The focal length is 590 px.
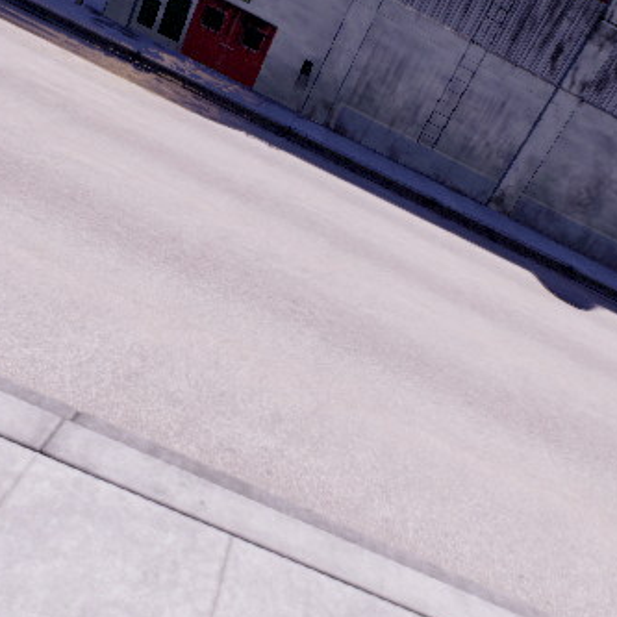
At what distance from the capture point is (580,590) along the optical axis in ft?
17.4

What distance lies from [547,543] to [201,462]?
11.2 ft

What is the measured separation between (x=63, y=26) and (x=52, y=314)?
1495 cm

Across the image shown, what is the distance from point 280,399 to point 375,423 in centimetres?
106

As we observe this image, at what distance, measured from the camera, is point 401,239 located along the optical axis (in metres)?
13.2

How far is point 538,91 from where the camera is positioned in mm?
21244

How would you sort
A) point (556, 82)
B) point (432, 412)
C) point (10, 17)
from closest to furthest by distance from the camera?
1. point (432, 412)
2. point (10, 17)
3. point (556, 82)

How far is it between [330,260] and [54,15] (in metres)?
13.2

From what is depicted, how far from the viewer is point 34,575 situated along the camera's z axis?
293 centimetres

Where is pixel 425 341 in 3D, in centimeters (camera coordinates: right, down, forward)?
(167, 46, 858)

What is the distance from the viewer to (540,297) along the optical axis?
14.5 meters

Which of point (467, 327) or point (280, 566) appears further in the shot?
point (467, 327)

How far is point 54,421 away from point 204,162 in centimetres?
846

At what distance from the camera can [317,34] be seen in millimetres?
20893

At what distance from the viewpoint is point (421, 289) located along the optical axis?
10.6m

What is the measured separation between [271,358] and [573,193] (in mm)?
20170

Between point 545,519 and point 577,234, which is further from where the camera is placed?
point 577,234

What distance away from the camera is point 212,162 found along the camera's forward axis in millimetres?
11654

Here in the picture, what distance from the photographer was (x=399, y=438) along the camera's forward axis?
6042 mm

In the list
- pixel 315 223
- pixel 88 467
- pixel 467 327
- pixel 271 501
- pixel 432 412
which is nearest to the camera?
pixel 88 467

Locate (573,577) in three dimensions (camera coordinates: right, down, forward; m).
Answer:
(2.33, 2.35, 5.41)

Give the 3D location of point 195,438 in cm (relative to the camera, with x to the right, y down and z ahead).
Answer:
(-88, 100, 467)

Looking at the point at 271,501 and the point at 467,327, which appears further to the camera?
the point at 467,327
